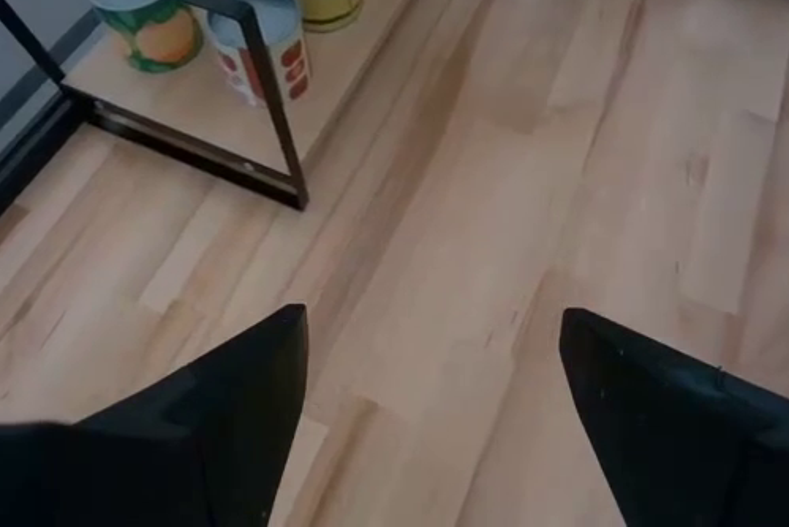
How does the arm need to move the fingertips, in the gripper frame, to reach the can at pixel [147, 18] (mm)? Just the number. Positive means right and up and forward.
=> [-180, 83, 277]
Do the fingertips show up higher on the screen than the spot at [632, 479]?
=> yes
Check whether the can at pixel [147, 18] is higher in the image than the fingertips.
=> yes
